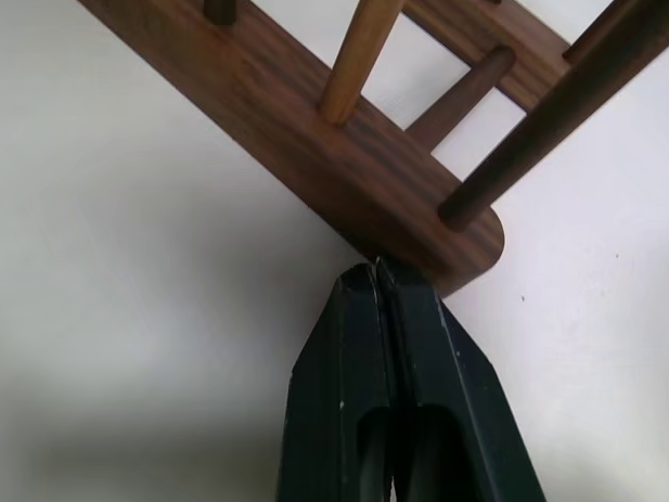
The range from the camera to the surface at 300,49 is 10.6 centimeters.
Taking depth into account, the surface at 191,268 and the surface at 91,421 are 3.5 centimeters apart.
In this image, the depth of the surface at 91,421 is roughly 7.8 centimeters.
